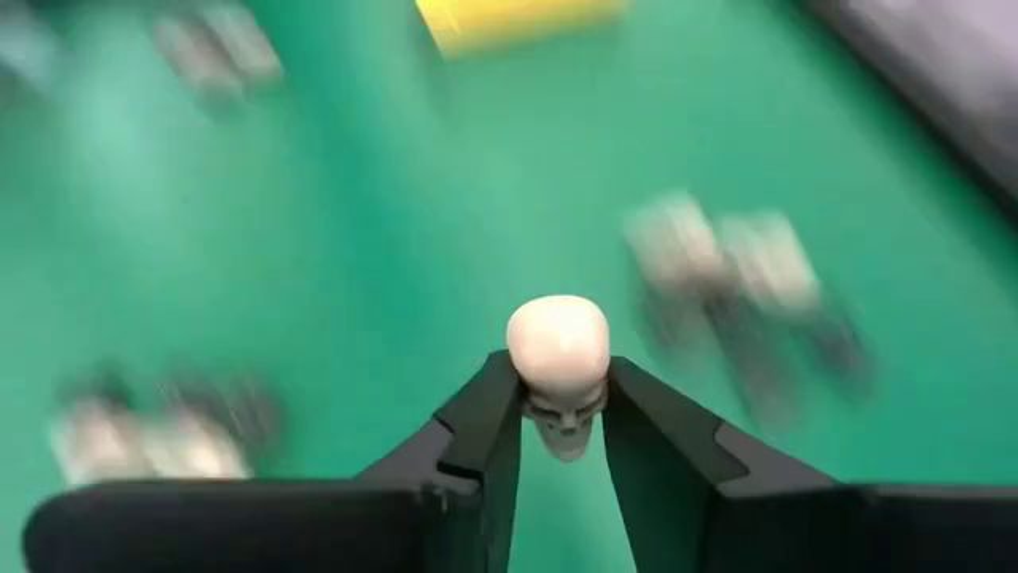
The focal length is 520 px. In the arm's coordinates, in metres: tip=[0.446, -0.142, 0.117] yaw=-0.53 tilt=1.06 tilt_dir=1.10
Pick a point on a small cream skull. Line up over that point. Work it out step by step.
Small cream skull: at (559, 358)
Spot straight below the gripper: (566, 376)
Error right in the picture ≈ -0.002 m
Error up in the picture ≈ -0.007 m, ignoring height (the point only appears above the landing spot because of the viewpoint)
Picture right, in the arm's axes = (cos(yaw), sin(yaw)) = (cos(-0.53), sin(-0.53)) = (0.863, -0.506)
Picture up, in the arm's axes = (-sin(yaw), cos(yaw)) = (0.506, 0.863)
Move = error right × picture right + error up × picture up = -0.002 × (0.863, -0.506) + (-0.007) × (0.506, 0.863) = (-0.005, -0.005) m
New position = tip + move = (0.446, -0.142) + (-0.005, -0.005) = (0.441, -0.147) m
Length of the move = √((-0.005)² + (-0.005)²) = 0.007 m
Lined up before moving (within 0.02 m)? 0.007 < 0.02, so yes
